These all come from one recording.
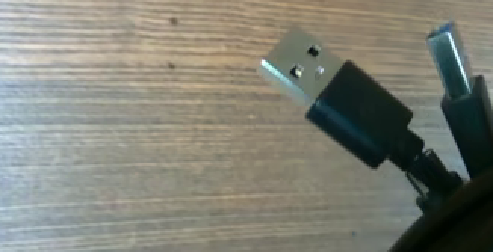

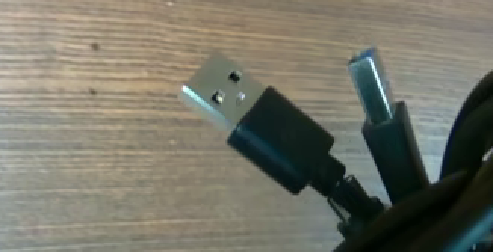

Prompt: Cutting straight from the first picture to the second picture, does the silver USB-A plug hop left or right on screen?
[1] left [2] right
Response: 1

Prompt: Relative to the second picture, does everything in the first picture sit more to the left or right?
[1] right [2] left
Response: 1

